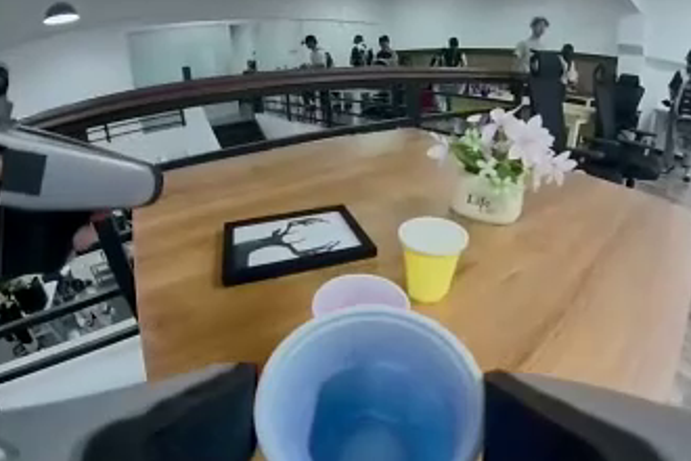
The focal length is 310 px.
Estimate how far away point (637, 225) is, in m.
0.503
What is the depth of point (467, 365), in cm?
9.3
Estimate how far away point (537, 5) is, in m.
4.479
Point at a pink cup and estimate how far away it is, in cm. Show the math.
Pixel: (361, 296)
Edge pixels: (313, 297), (403, 289)
Apparent span = √((403 - 313)² + (297 - 289)²) = 90 px
Real span ≈ 7.3 cm
Distance from the camera = focal length · real span / apparent span = 310 · 7.3 / 90 = 25.1 cm
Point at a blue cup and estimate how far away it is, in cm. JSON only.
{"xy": [369, 418], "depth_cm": 10.5}
